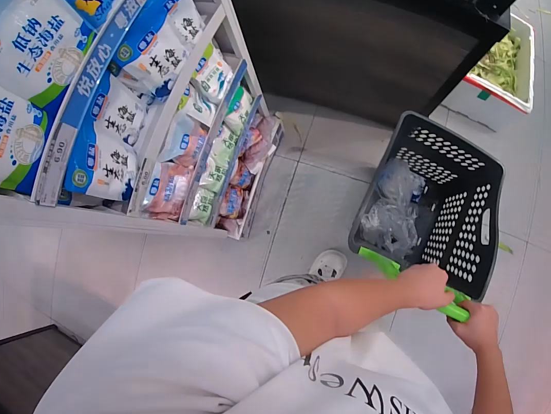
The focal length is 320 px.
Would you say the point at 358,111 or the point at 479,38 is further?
the point at 358,111

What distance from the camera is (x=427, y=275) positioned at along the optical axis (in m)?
0.449

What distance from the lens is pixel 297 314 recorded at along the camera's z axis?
0.824 feet

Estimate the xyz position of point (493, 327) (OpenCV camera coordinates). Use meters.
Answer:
(0.362, 0.198, 0.408)

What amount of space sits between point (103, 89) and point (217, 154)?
21.79 inches

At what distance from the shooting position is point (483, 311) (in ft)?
1.408

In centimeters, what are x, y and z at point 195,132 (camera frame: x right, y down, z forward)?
(-19.5, -18.0, 73.1)

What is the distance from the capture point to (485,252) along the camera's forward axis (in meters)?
0.720

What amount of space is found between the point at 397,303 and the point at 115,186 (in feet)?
1.590

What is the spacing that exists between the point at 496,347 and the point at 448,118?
48.20 inches

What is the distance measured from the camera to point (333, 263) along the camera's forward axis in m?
1.231

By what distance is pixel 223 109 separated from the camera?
31.57 inches

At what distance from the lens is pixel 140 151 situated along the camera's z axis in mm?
586

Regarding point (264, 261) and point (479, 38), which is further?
point (264, 261)

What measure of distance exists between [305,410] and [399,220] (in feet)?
2.932

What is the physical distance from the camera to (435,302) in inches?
16.90

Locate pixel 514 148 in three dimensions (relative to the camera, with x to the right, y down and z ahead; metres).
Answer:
(1.192, -0.338, 1.260)

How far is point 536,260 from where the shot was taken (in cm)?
117.3

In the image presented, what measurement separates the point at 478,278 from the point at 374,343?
0.567 meters

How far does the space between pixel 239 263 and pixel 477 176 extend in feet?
3.270
